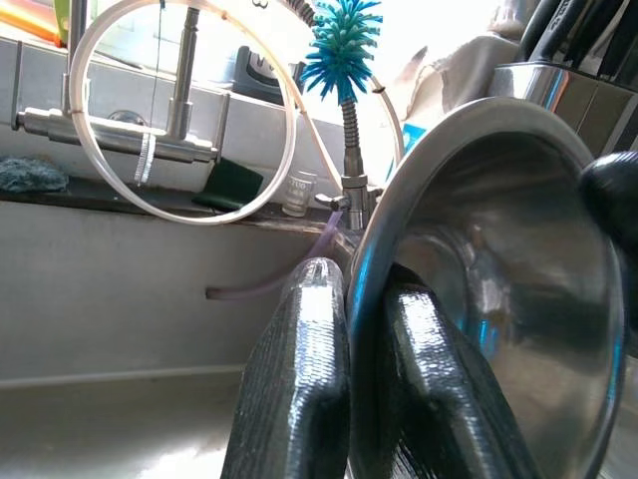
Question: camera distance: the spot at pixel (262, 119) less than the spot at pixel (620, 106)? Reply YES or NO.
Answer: NO

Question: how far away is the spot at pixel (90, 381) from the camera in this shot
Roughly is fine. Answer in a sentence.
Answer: The distance between the camera and the spot at pixel (90, 381) comes out to 48 cm.

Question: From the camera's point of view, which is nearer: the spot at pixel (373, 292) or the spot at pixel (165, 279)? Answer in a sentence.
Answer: Out of the spot at pixel (373, 292) and the spot at pixel (165, 279), closest to the camera is the spot at pixel (373, 292).

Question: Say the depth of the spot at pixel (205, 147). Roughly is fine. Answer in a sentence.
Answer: The camera is separated from the spot at pixel (205, 147) by 44 cm.

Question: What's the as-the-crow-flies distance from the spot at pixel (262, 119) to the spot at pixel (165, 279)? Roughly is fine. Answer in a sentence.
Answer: The spot at pixel (262, 119) and the spot at pixel (165, 279) are 23 cm apart.

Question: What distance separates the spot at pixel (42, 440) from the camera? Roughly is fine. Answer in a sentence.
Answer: The spot at pixel (42, 440) appears at a camera distance of 41 cm.

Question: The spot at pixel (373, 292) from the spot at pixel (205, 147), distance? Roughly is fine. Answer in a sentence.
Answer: The vector from the spot at pixel (373, 292) to the spot at pixel (205, 147) has a length of 42 cm.

